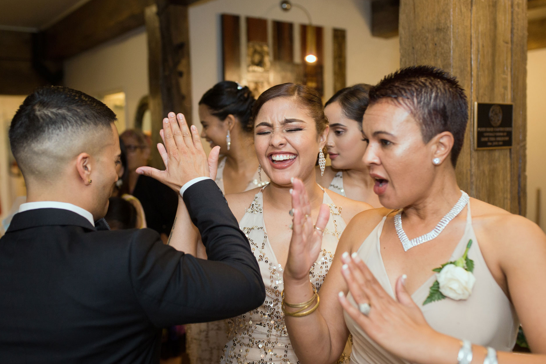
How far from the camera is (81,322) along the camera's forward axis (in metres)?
1.10

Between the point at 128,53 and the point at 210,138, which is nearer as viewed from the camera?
the point at 210,138

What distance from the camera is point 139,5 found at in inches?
201

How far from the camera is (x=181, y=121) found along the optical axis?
157cm

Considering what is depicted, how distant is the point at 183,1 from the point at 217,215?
3910 millimetres

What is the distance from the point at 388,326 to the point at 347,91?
1.80 metres

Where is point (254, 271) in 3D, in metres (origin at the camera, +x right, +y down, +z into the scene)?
(-0.05, 0.24, 1.28)

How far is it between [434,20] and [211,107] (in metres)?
1.59

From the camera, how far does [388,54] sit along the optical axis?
655 centimetres

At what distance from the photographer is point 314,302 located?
146cm

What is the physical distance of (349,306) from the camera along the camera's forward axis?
3.73 feet

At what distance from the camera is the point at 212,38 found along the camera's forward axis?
16.9 ft

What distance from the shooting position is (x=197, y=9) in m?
5.04

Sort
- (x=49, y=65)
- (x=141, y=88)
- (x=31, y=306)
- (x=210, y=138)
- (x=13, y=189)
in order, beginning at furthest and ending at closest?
(x=13, y=189) → (x=49, y=65) → (x=141, y=88) → (x=210, y=138) → (x=31, y=306)

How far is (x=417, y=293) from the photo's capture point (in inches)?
53.0

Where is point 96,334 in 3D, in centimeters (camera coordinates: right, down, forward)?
(-42, 37, 112)

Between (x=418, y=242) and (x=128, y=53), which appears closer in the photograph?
(x=418, y=242)

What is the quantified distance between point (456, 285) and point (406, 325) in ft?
0.71

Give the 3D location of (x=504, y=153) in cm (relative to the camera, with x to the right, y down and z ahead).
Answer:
(120, -15, 241)

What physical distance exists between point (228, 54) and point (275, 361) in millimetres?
3989

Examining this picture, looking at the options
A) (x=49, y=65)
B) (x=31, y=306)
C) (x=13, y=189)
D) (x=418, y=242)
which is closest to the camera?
(x=31, y=306)

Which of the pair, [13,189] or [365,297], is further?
[13,189]

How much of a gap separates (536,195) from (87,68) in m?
6.95
